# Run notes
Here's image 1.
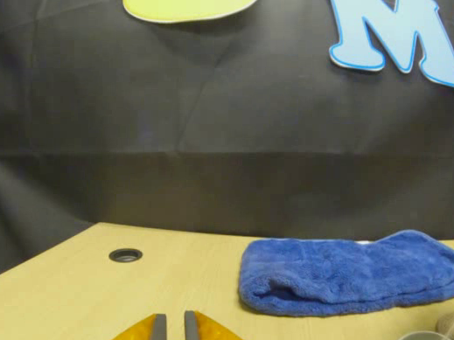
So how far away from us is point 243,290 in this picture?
Around 12.4 inches.
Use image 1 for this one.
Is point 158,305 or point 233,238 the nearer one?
Point 158,305.
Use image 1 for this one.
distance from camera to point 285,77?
Around 20.3 inches.
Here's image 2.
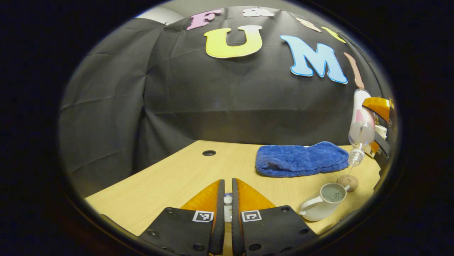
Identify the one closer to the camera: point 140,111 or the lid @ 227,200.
The lid @ 227,200.
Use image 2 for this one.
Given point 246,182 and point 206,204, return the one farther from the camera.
Point 246,182.
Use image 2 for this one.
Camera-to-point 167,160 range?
Around 16.5 inches.
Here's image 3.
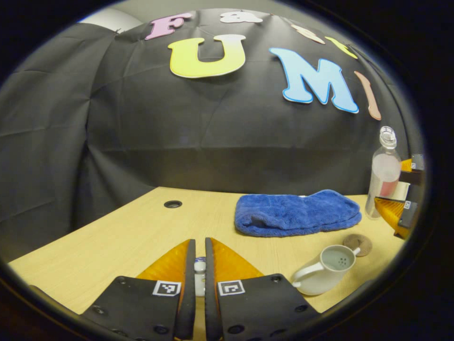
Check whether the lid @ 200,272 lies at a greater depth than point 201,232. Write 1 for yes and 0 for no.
0
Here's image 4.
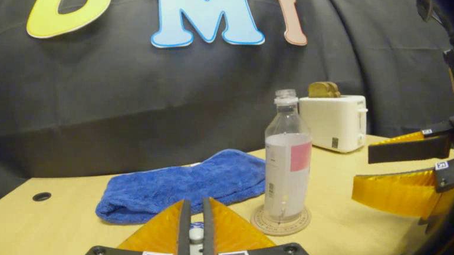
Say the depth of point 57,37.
Around 12.9 inches.
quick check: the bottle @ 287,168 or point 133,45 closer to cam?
The bottle @ 287,168.
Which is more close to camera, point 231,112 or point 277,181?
Point 277,181.
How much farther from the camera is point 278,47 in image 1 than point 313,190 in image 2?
12.5 inches.
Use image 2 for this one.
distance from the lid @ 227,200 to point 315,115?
Around 22.3 inches.
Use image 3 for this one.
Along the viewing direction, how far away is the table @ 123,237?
Around 10.1 inches.
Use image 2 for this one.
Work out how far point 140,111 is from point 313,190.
Around 36.1 inches.
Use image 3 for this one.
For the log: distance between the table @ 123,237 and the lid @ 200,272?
Around 12.0 inches.
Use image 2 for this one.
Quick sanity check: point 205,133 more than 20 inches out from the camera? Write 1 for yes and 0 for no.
1
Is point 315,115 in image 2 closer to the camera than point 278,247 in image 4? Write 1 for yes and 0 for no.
0
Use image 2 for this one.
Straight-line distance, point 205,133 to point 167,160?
Around 11.5 inches.
